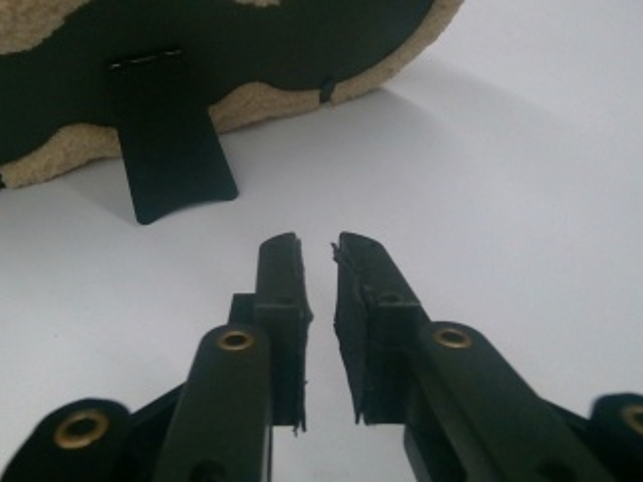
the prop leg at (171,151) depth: 201mm
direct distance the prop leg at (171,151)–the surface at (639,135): 265mm
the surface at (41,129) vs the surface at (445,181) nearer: the surface at (41,129)
